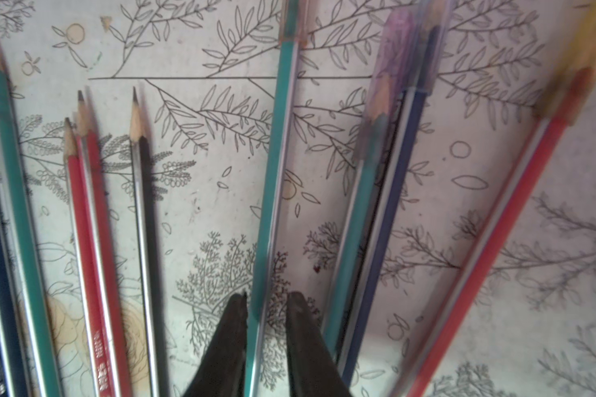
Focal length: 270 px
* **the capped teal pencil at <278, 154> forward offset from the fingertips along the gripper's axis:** 2.9 cm
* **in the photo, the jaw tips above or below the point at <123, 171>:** below
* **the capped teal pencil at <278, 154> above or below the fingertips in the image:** above
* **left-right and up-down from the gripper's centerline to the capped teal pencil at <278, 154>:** right by 0.4 cm; up by 4.4 cm
